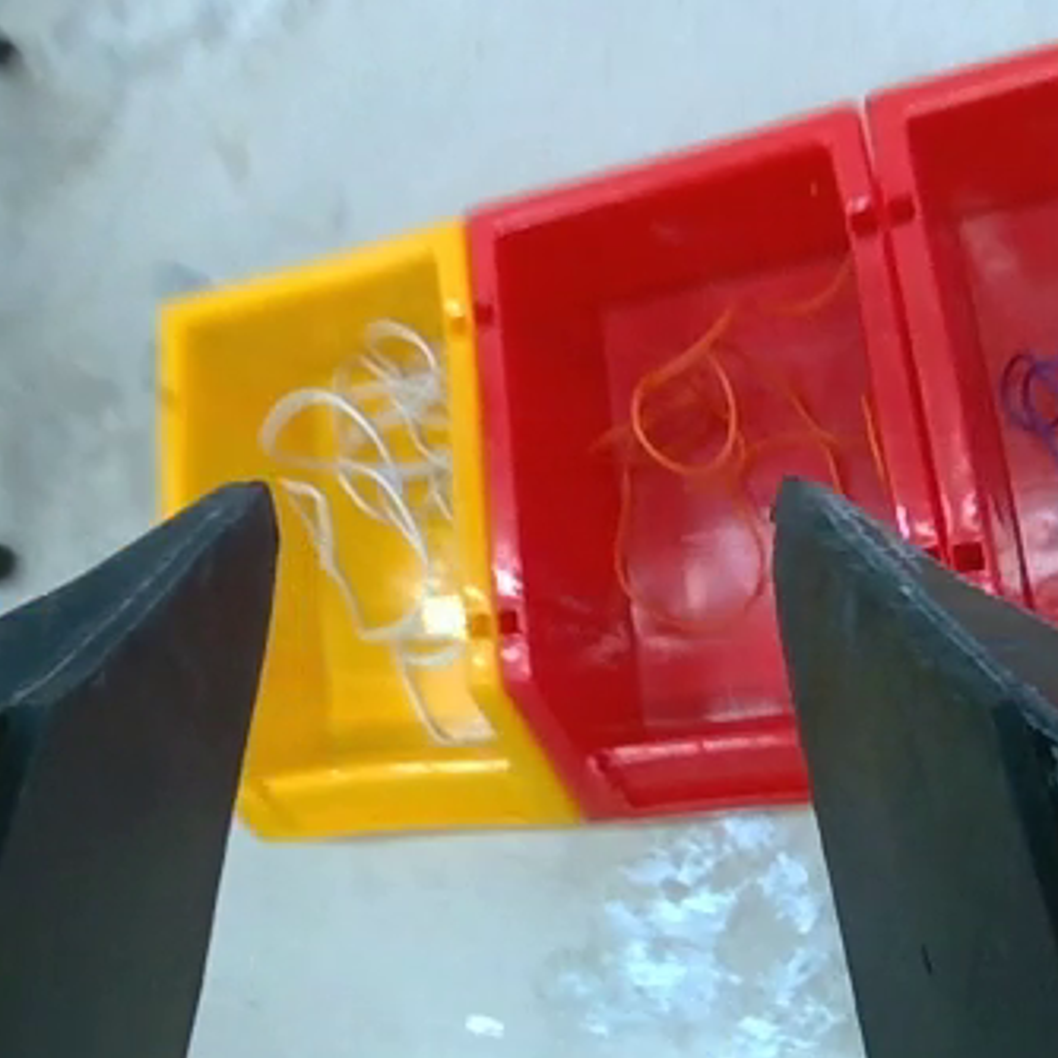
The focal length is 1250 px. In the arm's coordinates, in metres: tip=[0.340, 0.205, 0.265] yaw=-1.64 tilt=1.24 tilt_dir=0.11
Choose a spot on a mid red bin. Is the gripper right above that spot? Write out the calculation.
Mid red bin: pixel (688, 340)
Spot straight below the gripper: (927, 660)
Gap right in the image ≈ -0.067 m
Gap up in the image ≈ 0.107 m
Image right, in the arm's axes = (cos(yaw), sin(yaw)) = (cos(-1.64), sin(-1.64)) = (-0.069, -0.998)
Image up, in the arm's axes = (-sin(yaw), cos(yaw)) = (0.998, -0.069)
Move = gap right × image right + gap up × image up = -0.067 × (-0.069, -0.998) + 0.107 × (0.998, -0.069) = (0.111, 0.059) m
Goal = tip + move = (0.340, 0.205) + (0.111, 0.059) = (0.451, 0.264) m
Distance to move = √(0.111² + 0.059²) = 0.126 m
Lined up (within 0.02 m)? 0.126 ≥ 0.02, so no
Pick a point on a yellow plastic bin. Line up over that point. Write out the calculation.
Yellow plastic bin: pixel (388, 730)
Spot straight below the gripper: (927, 660)
Gap right in the image ≈ -0.183 m
Gap up in the image ≈ -0.017 m
Image right, in the arm's axes = (cos(yaw), sin(yaw)) = (cos(-1.64), sin(-1.64)) = (-0.069, -0.998)
Image up, in the arm's axes = (-sin(yaw), cos(yaw)) = (0.998, -0.069)
Move = gap right × image right + gap up × image up = -0.183 × (-0.069, -0.998) + (-0.017) × (0.998, -0.069) = (-0.004, 0.184) m
Goal = tip + move = (0.340, 0.205) + (-0.004, 0.184) = (0.336, 0.389) m
Distance to move = √((-0.004)² + 0.184²) = 0.184 m
Already lined up (within 0.02 m)? 0.184 ≥ 0.02, so no
